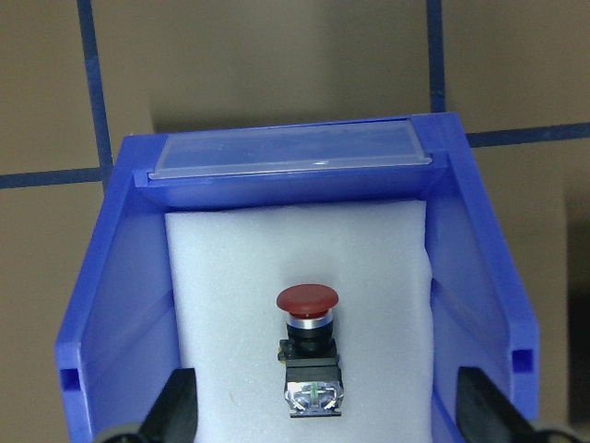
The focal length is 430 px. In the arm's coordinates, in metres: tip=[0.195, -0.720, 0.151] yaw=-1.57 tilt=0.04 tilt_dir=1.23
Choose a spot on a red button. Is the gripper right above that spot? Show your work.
Red button: pixel (301, 300)
Spot straight below the gripper: (325, 302)
Gap right in the picture ~ -0.015 m
Gap up in the picture ~ 0.001 m
Picture right, in the arm's axes = (cos(yaw), sin(yaw)) = (cos(-1.57), sin(-1.57)) = (0.001, -1.000)
Picture up, in the arm's axes = (-sin(yaw), cos(yaw)) = (1.000, 0.001)
Move = gap right * picture right + gap up * picture up = -0.015 * (0.001, -1.000) + 0.001 * (1.000, 0.001) = (0.001, 0.015) m
Target = tip + move = (0.195, -0.720) + (0.001, 0.015) = (0.196, -0.705) m
Length of the move = sqrt(0.001**2 + 0.015**2) = 0.015 m
Lined up (within 0.02 m)? 0.015 < 0.02, so yes
